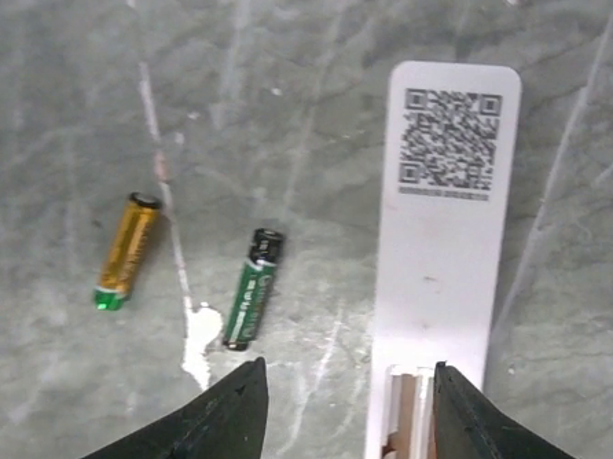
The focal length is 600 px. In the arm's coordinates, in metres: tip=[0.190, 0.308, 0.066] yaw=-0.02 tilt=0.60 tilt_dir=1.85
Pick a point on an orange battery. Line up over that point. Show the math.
Orange battery: pixel (125, 250)
Spot straight below the gripper: (375, 330)
Error right in the image ~ -0.087 m
Error up in the image ~ 0.019 m
Image right, in the arm's axes = (cos(yaw), sin(yaw)) = (cos(-0.02), sin(-0.02)) = (1.000, -0.020)
Image up, in the arm's axes = (-sin(yaw), cos(yaw)) = (0.020, 1.000)
Move = error right * image right + error up * image up = -0.087 * (1.000, -0.020) + 0.019 * (0.020, 1.000) = (-0.087, 0.021) m
Target = tip + move = (0.190, 0.308) + (-0.087, 0.021) = (0.103, 0.329) m
Length of the move = sqrt((-0.087)**2 + 0.021**2) = 0.089 m
Lined up before the move (within 0.02 m)? 0.089 >= 0.02, so no
